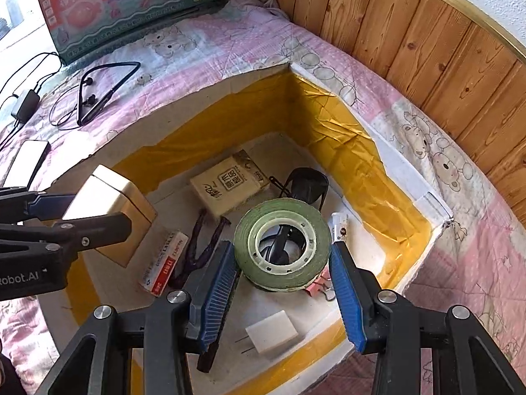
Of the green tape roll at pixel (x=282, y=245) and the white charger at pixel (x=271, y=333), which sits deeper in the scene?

The white charger.

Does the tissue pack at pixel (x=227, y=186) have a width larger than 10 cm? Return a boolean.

False

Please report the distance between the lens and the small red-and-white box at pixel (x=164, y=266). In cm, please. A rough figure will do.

20 cm.

